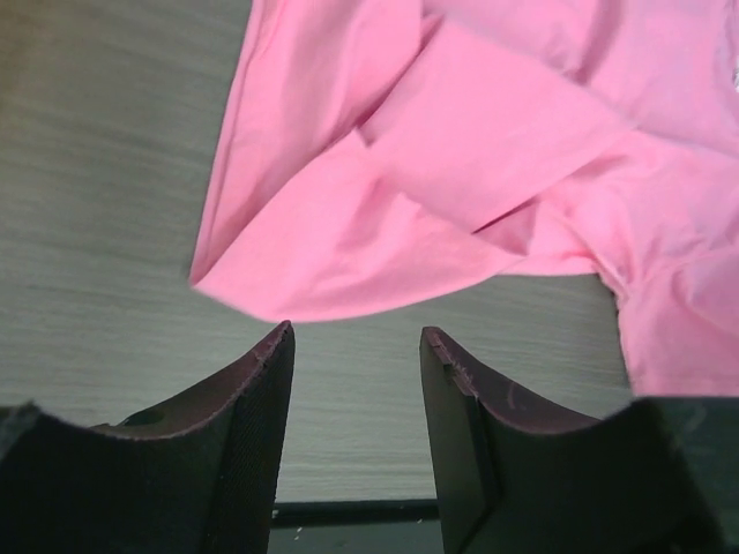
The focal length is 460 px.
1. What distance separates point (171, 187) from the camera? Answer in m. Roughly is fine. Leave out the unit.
0.27
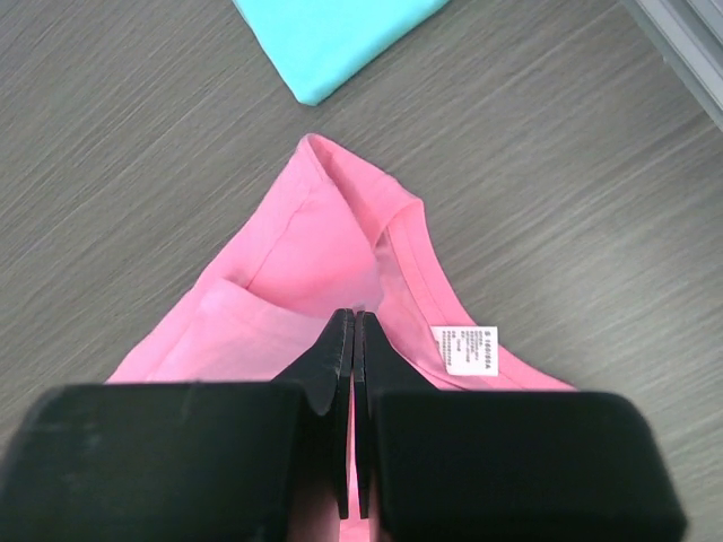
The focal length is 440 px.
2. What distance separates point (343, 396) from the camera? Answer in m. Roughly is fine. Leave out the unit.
0.08
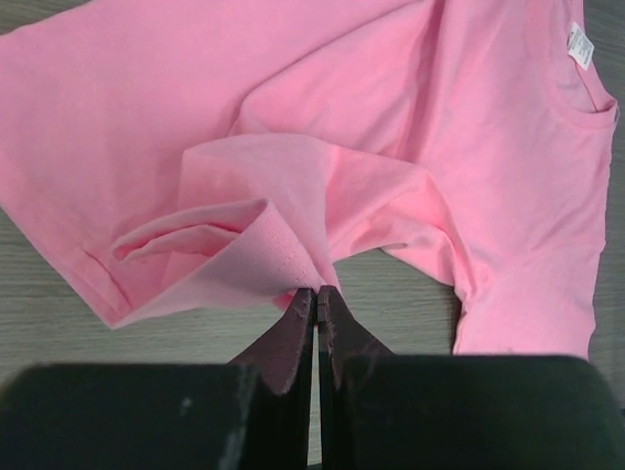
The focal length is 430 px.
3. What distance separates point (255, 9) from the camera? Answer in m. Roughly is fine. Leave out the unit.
0.30
